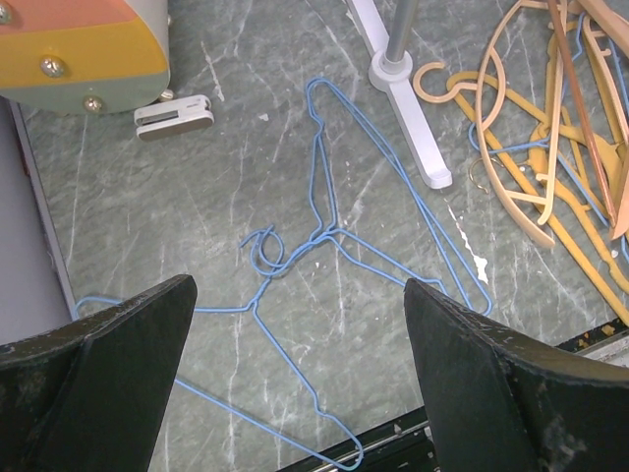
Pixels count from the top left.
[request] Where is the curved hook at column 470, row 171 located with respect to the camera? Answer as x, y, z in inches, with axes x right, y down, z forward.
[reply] 8.4, -3.6, 20.6
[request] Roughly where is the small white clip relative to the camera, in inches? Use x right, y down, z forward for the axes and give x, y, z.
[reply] -7.0, -6.6, 20.4
